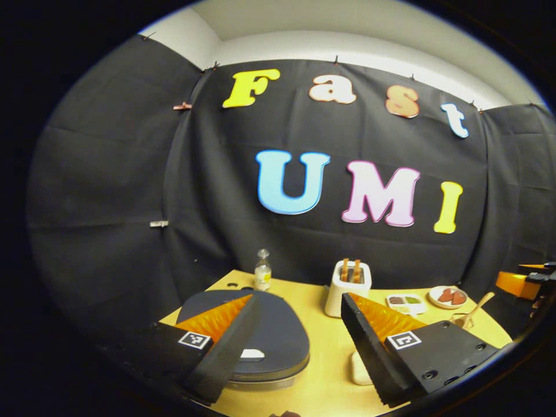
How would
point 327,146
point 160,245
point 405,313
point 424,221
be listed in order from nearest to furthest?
1. point 405,313
2. point 424,221
3. point 327,146
4. point 160,245

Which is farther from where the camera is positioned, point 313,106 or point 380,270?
point 313,106

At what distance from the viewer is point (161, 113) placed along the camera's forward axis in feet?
2.41

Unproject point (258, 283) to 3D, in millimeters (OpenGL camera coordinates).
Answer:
(-84, -336, -678)

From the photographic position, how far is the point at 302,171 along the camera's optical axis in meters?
0.77

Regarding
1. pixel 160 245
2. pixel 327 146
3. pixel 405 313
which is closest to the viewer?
pixel 405 313

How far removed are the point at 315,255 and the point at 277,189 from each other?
359mm

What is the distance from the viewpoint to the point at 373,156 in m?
0.67

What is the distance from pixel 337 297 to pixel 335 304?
0.03 metres

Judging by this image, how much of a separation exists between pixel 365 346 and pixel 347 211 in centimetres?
69.0

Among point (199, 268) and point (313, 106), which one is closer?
point (313, 106)

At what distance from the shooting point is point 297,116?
77.9 cm

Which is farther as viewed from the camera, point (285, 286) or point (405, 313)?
point (285, 286)

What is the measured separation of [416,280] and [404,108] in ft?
3.02

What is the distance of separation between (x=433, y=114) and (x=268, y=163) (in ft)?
2.98

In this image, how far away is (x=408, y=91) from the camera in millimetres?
603

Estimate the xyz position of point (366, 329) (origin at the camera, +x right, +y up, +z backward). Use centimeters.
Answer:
(4.8, -7.9, -7.5)

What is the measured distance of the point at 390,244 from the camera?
636 mm

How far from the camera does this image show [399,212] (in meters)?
0.63

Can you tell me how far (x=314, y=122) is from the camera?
75.7 cm

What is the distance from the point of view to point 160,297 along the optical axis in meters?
0.77

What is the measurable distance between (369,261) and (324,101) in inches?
34.48

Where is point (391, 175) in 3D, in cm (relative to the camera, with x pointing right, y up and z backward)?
(46.4, 16.1, -64.7)
